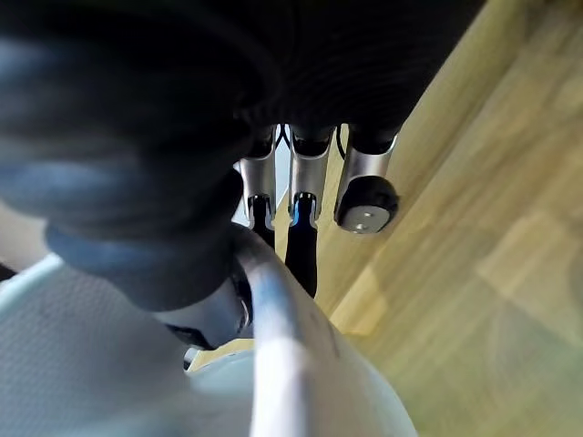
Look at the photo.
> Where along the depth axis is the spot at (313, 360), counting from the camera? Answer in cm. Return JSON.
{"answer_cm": 6.2}
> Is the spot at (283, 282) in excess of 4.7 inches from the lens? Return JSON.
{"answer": false}
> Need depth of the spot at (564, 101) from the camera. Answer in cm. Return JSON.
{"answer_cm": 9.5}
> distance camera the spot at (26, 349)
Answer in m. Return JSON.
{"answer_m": 0.068}
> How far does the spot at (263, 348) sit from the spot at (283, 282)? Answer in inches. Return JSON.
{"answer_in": 0.7}
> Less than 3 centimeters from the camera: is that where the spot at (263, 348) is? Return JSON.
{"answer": false}
